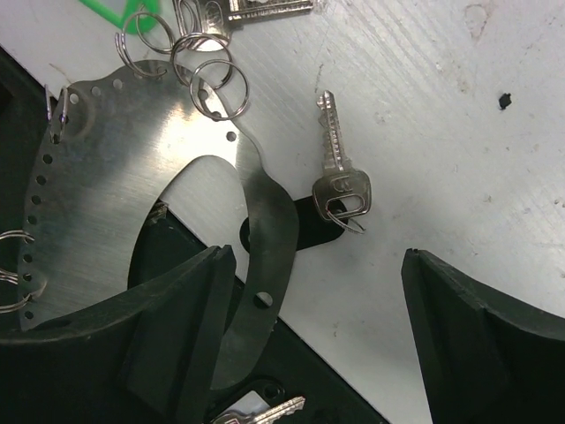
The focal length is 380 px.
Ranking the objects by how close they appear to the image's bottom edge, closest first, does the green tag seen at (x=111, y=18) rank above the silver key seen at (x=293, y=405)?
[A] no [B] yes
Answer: [A] no
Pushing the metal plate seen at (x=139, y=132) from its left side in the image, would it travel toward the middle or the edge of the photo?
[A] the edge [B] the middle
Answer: [B] the middle
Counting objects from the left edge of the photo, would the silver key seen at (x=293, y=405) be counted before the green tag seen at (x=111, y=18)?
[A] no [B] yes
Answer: [A] no
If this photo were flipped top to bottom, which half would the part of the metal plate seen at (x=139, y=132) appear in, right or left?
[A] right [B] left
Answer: [B] left
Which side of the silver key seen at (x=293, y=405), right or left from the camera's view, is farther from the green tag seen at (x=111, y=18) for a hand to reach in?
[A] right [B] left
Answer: [A] right
